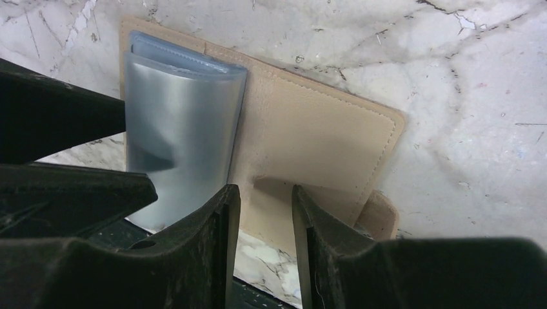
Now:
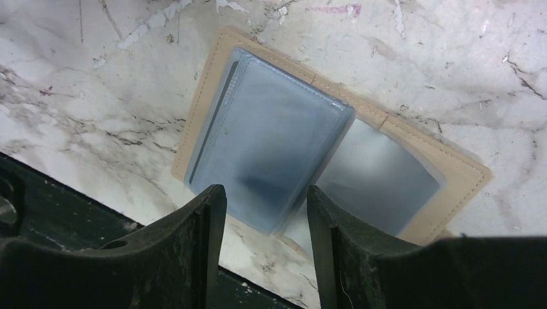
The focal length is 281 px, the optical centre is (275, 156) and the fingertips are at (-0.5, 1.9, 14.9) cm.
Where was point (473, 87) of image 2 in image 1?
[363, 19]
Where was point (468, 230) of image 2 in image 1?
[407, 193]
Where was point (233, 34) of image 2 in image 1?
[131, 19]
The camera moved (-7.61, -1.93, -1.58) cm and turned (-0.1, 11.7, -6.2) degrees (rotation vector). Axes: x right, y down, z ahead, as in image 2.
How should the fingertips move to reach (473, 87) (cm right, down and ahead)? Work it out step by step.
Match in image 1: (363, 19)
Lens distortion: small
With the camera's turn undone = (363, 19) rotated by (0.1, -11.7, 6.2) degrees = (317, 32)
Shift in x = 317 - 473 = -156 px
Pixels from centre = 317 - 275 = 42 px
Depth = (focal length * move right - pixels from centre * move ahead) / shift = (281 * (-7.61) - 42 * (-1.58)) / (-156) = (-2138.41 - (-66.36)) / (-156) = -2072.05 / (-156) = 13.3 cm
Right of the camera = (x - centre x) * depth / focal length = (473 - 275) * 13.3 / 281 = 9.4 cm
Down from the camera = (y - centre y) * depth / focal length = (87 - 156) * 13.3 / 281 = -3.3 cm
Offset = (right, down, depth) - fingertips = (9.4, -3.3, 13.3) - (-0.5, 1.9, 14.9) = (9.9, -5.2, -1.6) cm
Is that point where the fingertips would close? no
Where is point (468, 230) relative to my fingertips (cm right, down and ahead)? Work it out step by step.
Match in image 1: (407, 193)
Lens distortion: small
With the camera's turn undone = (407, 193) rotated by (0.1, -11.7, 6.2) degrees = (338, 200)
Shift in x = 338 - 468 = -130 px
Pixels from centre = 338 - 275 = 63 px
Depth = (focal length * move right - pixels from centre * move ahead) / shift = (281 * (-7.61) - 63 * (-1.58)) / (-130) = (-2138.41 - (-99.54)) / (-130) = -2038.87 / (-130) = 15.7 cm
Right of the camera: about 11.0 cm
Down from the camera: about 4.2 cm
Offset = (right, down, depth) - fingertips = (11.0, 4.2, 15.7) - (-0.5, 1.9, 14.9) = (11.5, 2.3, 0.8) cm
Is that point where the fingertips would close? no
